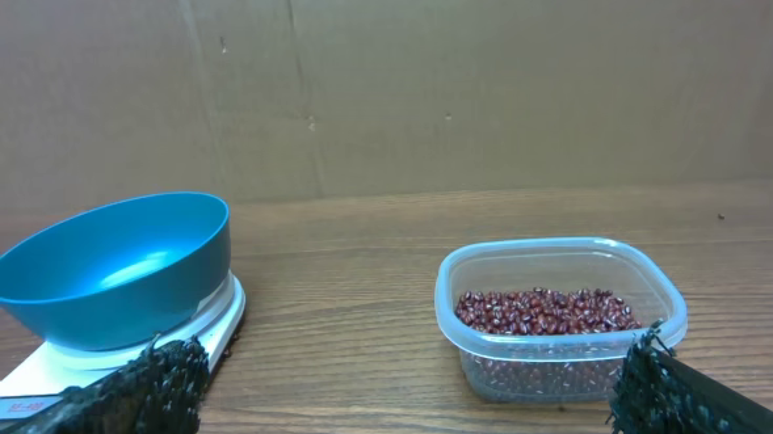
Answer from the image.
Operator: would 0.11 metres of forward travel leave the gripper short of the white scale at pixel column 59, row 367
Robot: yes
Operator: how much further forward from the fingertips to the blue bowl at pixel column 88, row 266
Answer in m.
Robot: The forward distance from the fingertips along the gripper's axis to the blue bowl is 0.252 metres.
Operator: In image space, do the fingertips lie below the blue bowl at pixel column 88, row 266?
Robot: Yes.
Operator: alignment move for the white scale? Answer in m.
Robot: To face the white scale head-on, the hand should translate 0.273 metres left and 0.174 metres down.
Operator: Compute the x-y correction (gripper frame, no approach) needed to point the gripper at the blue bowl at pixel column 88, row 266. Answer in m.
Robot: Aligning the claw with the blue bowl at pixel column 88, row 266 in the end effector's frame takes 0.299 metres left and 0.137 metres down.
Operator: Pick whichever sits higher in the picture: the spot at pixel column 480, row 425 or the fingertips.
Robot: In the picture, the fingertips appear higher than the spot at pixel column 480, row 425.
